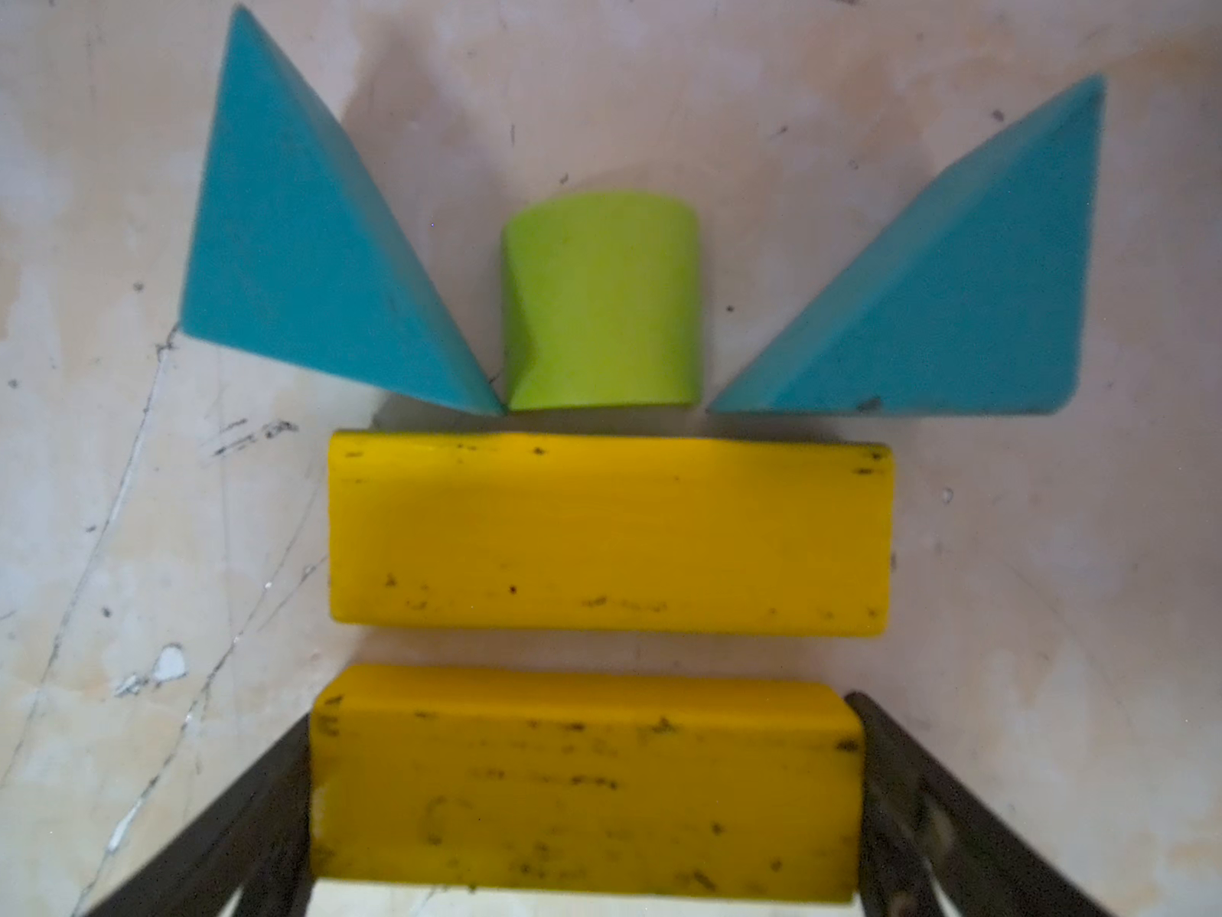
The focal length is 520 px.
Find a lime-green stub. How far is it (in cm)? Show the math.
Location: (599, 301)
Endpoints: (503, 303), (701, 297)
Size in the image = sqrt((701 - 503)**2 + (303 - 297)**2) = 198 px
Physical size ~ 3.3 cm
Distance = focal length * physical size / size in the image = 520 * 3.3 / 198 = 8.7 cm
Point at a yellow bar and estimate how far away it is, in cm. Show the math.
Location: (607, 539)
Endpoints: (329, 527), (890, 540)
Size in the image = sqrt((890 - 329)**2 + (540 - 527)**2) = 561 px
Physical size ~ 9.0 cm
Distance = focal length * physical size / size in the image = 520 * 9.0 / 561 = 8.3 cm
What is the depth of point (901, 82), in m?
0.094
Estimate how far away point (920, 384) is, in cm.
6.7
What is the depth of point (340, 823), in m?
0.082
